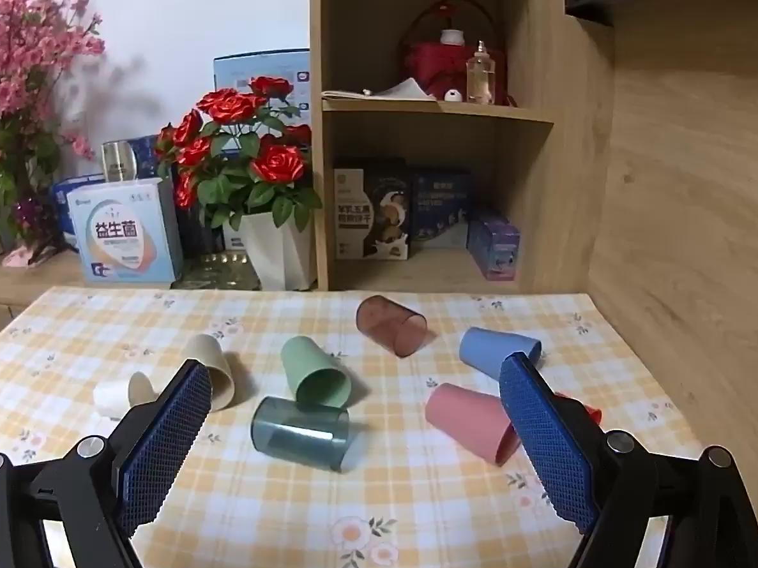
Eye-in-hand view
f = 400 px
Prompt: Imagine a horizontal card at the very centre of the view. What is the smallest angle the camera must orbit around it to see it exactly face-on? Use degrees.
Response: 63

